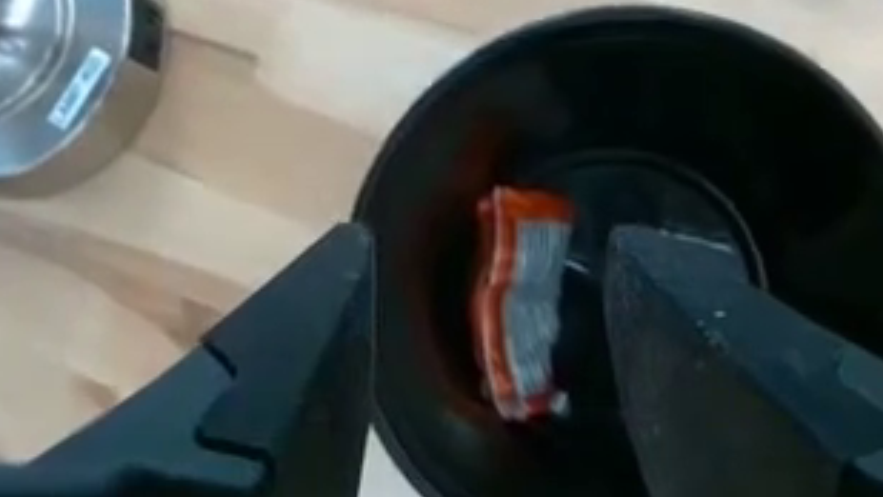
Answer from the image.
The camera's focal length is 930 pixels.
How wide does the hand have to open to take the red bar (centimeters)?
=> 3.2 centimeters
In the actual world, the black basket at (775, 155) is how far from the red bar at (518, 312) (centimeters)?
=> 10.4 centimeters
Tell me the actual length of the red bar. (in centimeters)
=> 8.2 centimeters
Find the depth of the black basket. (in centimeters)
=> 29.5 centimeters
